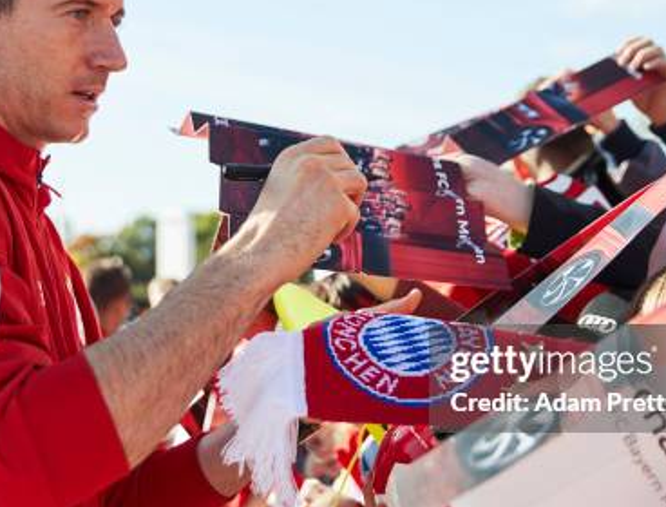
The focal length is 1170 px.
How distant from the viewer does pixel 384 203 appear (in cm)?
232

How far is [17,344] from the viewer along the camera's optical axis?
5.56 ft

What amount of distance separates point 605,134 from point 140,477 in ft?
6.81

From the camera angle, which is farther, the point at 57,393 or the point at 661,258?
the point at 661,258

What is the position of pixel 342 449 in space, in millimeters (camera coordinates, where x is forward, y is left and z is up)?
(3663, -31, -611)

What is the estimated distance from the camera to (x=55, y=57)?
2.12m

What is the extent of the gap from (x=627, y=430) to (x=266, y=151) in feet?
3.17

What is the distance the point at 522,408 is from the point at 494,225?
130cm

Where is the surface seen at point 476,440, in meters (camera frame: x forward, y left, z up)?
(1.42, -0.17, -0.23)

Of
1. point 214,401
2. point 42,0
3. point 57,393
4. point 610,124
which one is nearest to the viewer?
point 57,393

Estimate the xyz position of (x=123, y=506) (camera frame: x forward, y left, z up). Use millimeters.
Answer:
(2444, 434, -524)

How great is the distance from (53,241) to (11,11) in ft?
1.55

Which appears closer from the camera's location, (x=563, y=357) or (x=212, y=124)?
(x=563, y=357)

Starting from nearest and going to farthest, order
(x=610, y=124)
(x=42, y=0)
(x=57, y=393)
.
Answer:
(x=57, y=393) → (x=42, y=0) → (x=610, y=124)

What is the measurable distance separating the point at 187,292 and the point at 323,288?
2.47 m

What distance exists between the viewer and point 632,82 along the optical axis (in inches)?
129

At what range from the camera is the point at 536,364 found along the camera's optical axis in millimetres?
1878

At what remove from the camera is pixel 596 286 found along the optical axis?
2448 millimetres

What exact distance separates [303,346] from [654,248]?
927 mm

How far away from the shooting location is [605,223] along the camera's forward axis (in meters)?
2.33

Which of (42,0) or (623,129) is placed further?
(623,129)

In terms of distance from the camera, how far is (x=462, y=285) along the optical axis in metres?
2.31

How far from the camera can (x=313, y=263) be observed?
6.68 feet
